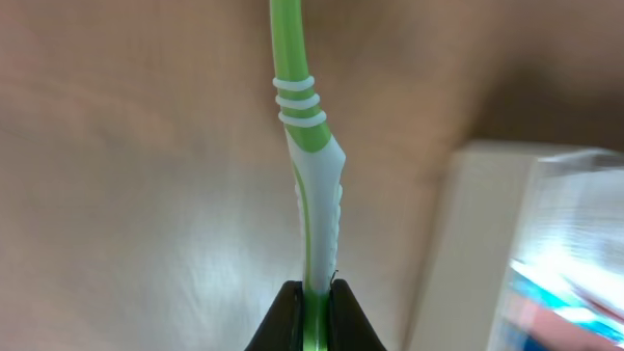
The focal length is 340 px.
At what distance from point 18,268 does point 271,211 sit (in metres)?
0.179

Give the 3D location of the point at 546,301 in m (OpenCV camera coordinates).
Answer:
(0.167, 0.090, 0.239)

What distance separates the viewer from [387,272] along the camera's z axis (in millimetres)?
250

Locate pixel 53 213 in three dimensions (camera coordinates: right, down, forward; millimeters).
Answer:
(-176, 26, 225)

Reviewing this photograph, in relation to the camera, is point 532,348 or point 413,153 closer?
point 413,153

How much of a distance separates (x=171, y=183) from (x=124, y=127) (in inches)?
1.90

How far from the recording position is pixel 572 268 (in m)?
0.230

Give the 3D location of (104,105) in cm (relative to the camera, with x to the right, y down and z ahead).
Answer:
(-13.8, -4.6, 22.0)

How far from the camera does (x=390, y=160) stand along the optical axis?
24.1cm

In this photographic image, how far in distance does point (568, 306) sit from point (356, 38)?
9.46 inches

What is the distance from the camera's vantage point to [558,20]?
23.9 cm

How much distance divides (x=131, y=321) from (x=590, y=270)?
0.324 m

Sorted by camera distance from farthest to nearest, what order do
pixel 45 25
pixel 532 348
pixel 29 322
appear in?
1. pixel 532 348
2. pixel 29 322
3. pixel 45 25

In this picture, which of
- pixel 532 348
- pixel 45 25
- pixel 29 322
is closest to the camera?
pixel 45 25

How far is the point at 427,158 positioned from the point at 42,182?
0.872 feet

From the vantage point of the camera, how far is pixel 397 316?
0.256m

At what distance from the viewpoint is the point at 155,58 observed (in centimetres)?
21.9

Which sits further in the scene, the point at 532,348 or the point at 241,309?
the point at 532,348

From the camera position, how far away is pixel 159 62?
0.220 metres

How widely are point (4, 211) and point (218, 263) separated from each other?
0.147 metres

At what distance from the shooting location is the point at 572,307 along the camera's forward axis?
0.783ft

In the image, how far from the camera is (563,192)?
0.221m
